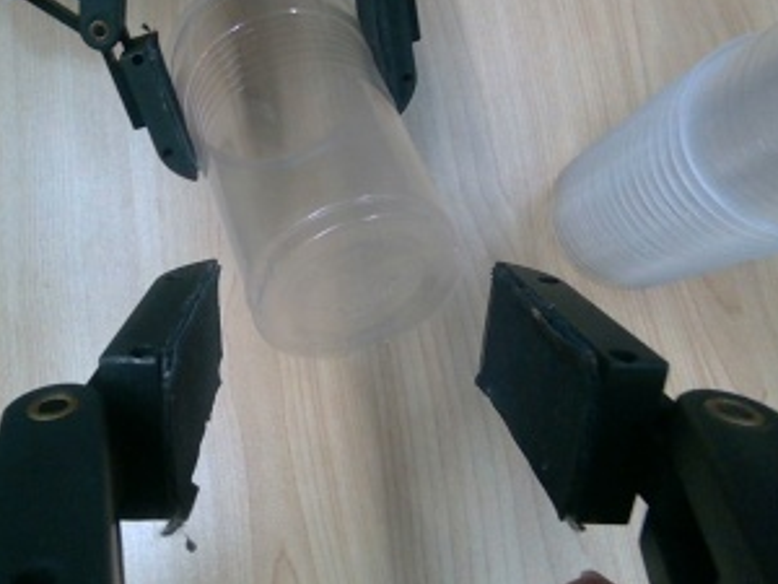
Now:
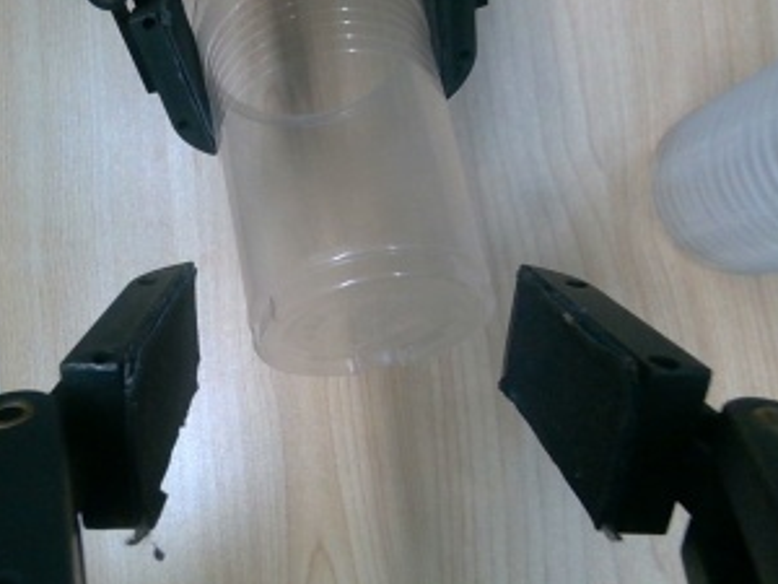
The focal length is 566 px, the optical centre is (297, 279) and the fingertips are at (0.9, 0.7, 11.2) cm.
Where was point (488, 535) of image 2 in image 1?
[434, 533]
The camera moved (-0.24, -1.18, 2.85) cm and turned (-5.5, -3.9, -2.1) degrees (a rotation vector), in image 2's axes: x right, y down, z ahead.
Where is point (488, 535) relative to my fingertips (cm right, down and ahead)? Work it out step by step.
Same point in image 1: (434, 533)
Lens distortion: small
Without the rotation = (434, 533) rotated by (5.5, 3.9, 2.1) degrees = (461, 479)
Parallax in y = 479 - 535 = -56 px
Pixels from centre = 479 - 279 = 200 px
Depth = (focal length × move down - pixels from centre × move ahead) / parallax = (566 × (-1.18) - 200 × 2.85) / (-56) = (-667.88 - 570) / (-56) = -1237.88 / (-56) = 22.1 cm
Right of the camera = (x - centre x) × depth / focal length = (488 - 297) × 22.1 / 566 = 7.5 cm
Down from the camera = (y - centre y) × depth / focal length = (535 - 279) × 22.1 / 566 = 10.0 cm
From the fingertips = (right, down, depth) - fingertips = (7.5, 10.0, 22.1) - (0.9, 0.7, 11.2) = (6.6, 9.3, 10.9) cm
Is that point where the fingertips would close? no
